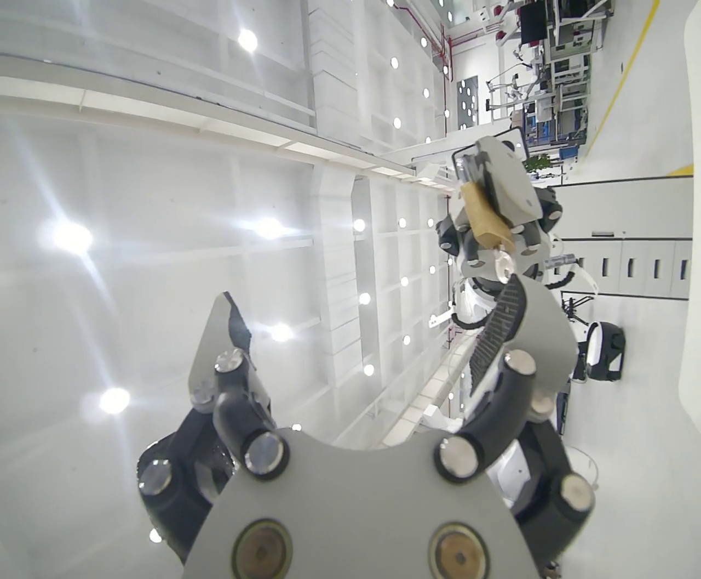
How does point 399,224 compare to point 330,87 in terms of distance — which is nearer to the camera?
point 330,87

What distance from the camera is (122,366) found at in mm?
2560

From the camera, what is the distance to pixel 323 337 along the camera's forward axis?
4523 mm

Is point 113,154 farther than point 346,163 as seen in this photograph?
No

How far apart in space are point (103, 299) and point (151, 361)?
0.814 meters

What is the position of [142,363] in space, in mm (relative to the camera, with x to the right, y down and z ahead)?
(-2219, 948, 2680)

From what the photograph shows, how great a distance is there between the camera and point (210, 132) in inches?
113.14

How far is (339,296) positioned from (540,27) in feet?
15.196

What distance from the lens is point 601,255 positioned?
5.414ft

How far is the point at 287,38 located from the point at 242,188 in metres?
2.480

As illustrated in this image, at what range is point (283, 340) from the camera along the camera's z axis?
154.98 inches

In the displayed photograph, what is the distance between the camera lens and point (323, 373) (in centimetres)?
462.3

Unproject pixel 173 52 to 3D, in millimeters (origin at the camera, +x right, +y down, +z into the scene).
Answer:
(-1954, -2482, 2692)

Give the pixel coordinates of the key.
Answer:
[504,267]

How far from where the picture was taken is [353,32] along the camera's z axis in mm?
4395

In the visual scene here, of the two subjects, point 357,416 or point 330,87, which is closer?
point 330,87

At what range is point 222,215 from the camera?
319.7 cm

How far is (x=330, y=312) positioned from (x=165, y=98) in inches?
133.49
